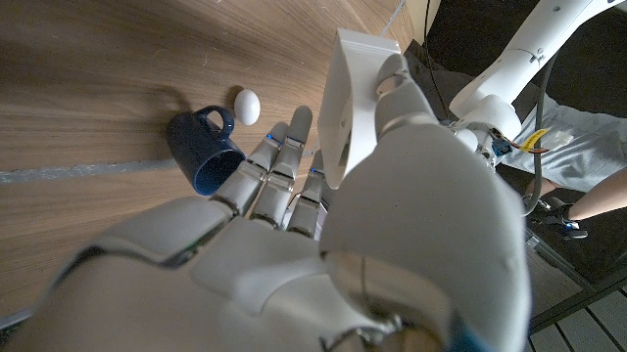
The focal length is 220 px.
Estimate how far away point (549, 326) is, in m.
1.788
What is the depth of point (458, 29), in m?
1.761
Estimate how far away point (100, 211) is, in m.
0.339
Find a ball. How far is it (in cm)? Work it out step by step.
Position in the image: (248, 104)
Opposite edges: (234, 107), (260, 107)
Size in the image = 260 - 234 = 26 px
Actual size: about 4.3 cm
Distance = focal length * actual size / size in the image = 220 * 4.3 / 26 = 36.4 cm
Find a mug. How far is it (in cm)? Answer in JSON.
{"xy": [204, 148], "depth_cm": 29.6}
